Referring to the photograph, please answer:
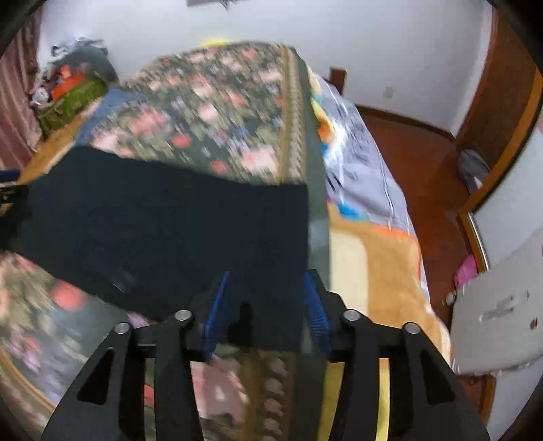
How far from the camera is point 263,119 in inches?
13.28

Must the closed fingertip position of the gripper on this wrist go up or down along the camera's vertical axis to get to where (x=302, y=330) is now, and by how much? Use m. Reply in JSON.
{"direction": "down", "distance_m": 0.047}

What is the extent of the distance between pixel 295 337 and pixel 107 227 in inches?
7.75

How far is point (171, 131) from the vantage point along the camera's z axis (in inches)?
11.63

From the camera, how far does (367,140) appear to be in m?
0.327

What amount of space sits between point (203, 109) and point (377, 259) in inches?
13.79

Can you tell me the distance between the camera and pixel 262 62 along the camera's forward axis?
436mm

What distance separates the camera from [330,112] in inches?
13.78

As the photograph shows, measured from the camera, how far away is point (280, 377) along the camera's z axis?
0.131 metres

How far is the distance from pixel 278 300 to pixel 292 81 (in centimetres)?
42.4

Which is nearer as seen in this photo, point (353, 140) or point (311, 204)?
point (311, 204)

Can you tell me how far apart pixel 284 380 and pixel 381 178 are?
0.299m

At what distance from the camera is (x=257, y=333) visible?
14.8cm

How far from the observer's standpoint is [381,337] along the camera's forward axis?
6.5 centimetres

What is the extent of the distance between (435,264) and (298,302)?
1007 millimetres

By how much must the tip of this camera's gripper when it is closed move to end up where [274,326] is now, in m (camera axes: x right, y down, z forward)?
(0.006, 0.044, 0.023)

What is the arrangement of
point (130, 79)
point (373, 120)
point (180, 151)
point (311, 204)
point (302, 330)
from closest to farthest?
point (302, 330)
point (311, 204)
point (180, 151)
point (130, 79)
point (373, 120)

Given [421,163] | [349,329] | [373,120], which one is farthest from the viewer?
[373,120]

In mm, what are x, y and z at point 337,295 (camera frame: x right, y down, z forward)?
(33, 33, 89)

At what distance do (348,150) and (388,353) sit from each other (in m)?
0.312

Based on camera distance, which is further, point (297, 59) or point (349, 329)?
point (297, 59)

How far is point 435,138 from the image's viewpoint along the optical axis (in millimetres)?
1308

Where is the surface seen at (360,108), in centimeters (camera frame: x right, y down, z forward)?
(74.2, -90.7, 133.3)

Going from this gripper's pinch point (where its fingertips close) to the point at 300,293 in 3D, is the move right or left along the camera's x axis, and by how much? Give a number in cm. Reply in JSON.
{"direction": "right", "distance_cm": 2.9}

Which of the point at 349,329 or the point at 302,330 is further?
the point at 302,330

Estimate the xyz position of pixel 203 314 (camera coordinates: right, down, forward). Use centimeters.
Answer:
(-2.5, 3.7, 7.8)

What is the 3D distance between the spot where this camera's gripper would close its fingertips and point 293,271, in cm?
5.5
